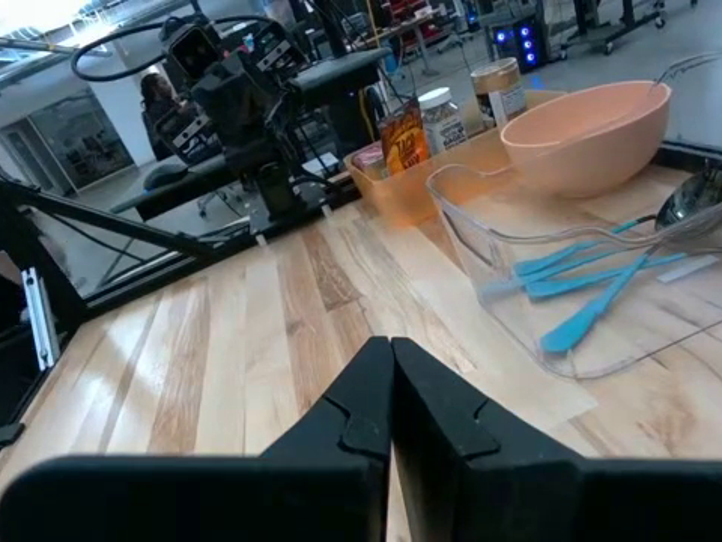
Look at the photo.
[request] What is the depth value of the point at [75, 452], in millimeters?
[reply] 429 millimeters.
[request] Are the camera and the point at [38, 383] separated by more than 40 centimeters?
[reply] Yes.
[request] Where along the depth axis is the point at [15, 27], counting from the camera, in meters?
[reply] 4.089 meters.
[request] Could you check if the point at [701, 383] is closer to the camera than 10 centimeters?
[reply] No.
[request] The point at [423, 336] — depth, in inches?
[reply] 15.4 inches.
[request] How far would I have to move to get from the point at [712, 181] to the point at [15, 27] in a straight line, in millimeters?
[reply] 5336 millimeters.
